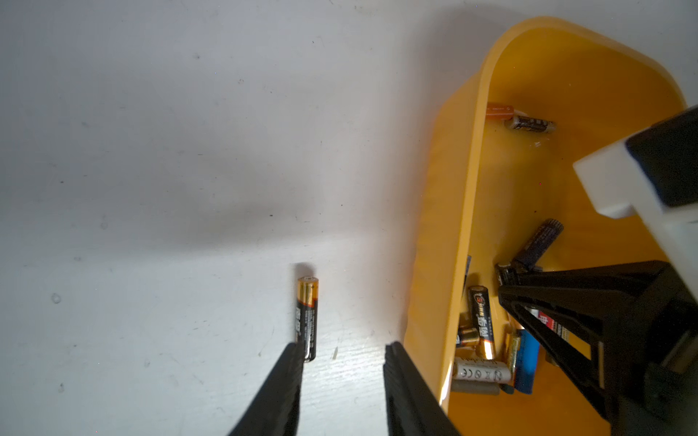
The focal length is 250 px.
<question>So is the loose battery located at (307, 315) left of the fingers, or right of them?</question>
<answer>Should be left.</answer>
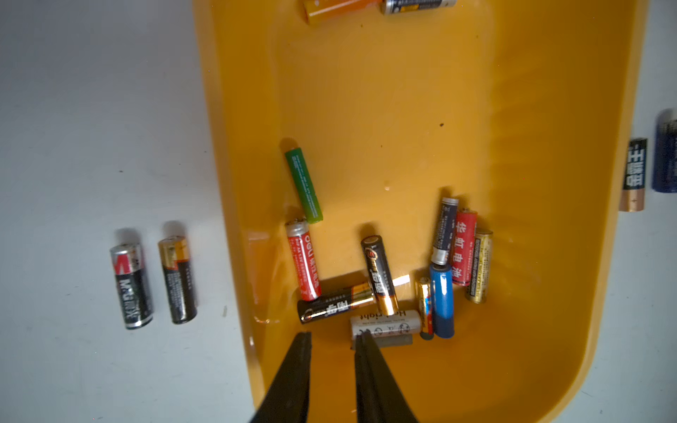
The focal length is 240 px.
<question>So is the white battery located at (388, 324) left of the fingers, or right of them?</question>
<answer>Should be right.</answer>
